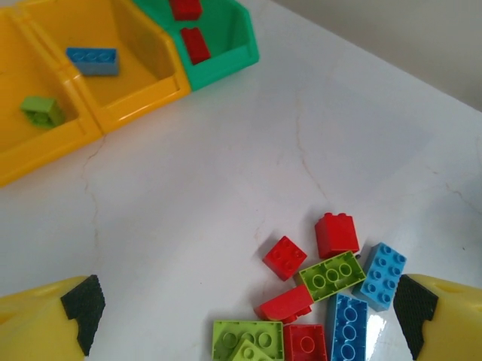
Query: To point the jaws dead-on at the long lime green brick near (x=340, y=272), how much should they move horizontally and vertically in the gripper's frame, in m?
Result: right by 0.097 m and down by 0.139 m
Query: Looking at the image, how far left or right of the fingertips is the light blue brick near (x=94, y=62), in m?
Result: left by 0.196 m
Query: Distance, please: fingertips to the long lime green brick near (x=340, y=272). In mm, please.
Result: 231 mm
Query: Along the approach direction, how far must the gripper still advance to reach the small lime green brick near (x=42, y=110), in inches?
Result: 9.9 in
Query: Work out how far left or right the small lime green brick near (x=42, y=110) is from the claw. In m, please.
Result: left by 0.221 m
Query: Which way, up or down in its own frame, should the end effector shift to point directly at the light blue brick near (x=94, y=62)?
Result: up
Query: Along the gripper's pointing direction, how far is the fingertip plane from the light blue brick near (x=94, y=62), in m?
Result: 0.343 m
